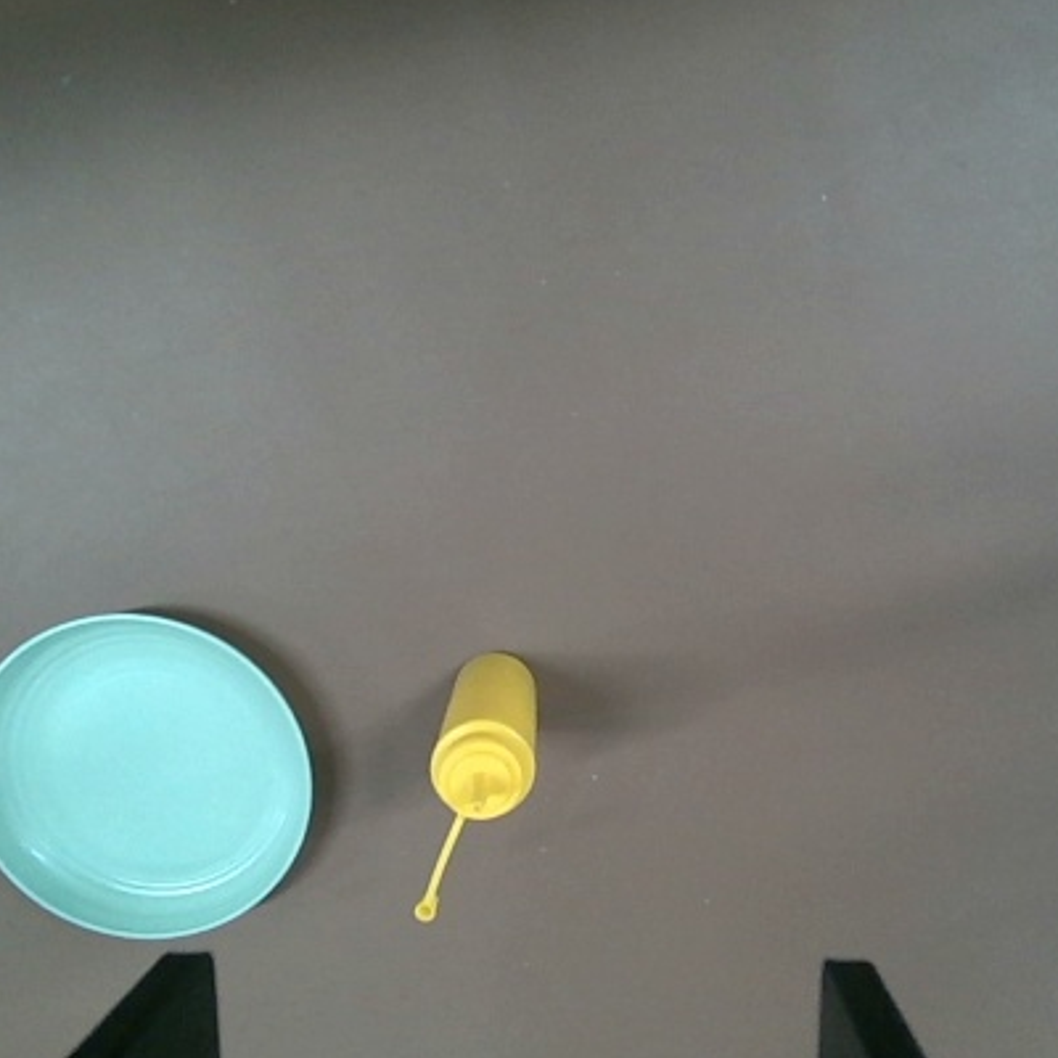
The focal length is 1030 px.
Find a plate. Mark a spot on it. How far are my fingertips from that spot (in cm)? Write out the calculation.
Where the fingertips would meet: pixel (529, 979), depth ≈ 16.4 cm
Plate: pixel (133, 760), depth ≈ 60.2 cm
Forward = object depth - fingertip depth = 60.2 - 16.4 = 43.8 cm
Right of the fingertips ≈ -26.3 cm
Down from the fingertips ≈ 3.1 cm
Straight-line distance = √(forward² + right² + down²) = √(43.8² + (-26.3)² + 3.1²) = 51.2 cm
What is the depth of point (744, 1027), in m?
0.66
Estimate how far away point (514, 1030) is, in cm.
65.8
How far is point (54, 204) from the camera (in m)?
0.54
